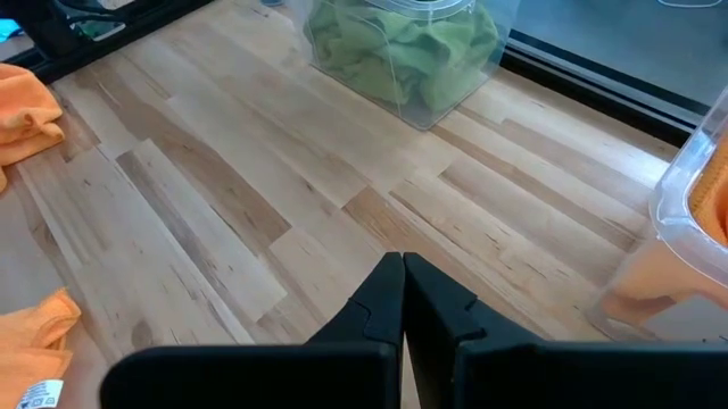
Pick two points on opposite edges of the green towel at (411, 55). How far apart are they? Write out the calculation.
True span ≈ 20.2 cm
Endpoints: (317, 53), (488, 58)
Span in pixels = √((488 - 317)² + (58 - 53)²) = 171 px
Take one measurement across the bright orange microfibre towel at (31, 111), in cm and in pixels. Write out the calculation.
True span ≈ 10.2 cm
Endpoints: (31, 73), (31, 155)
Span in pixels = 155 - 73 = 82 px
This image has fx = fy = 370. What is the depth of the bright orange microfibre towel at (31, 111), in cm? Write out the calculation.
Distance from the camera = focal length · true span / span in pixels = 370 · 10.2 / 82 = 46.0 cm
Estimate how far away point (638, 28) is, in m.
1.836
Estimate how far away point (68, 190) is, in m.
0.404
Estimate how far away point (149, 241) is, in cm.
35.7
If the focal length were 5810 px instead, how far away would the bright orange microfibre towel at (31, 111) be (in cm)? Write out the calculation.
Distance from the camera = focal length · true span / span in pixels = 5810 · 10.2 / 82 = 722.7 cm
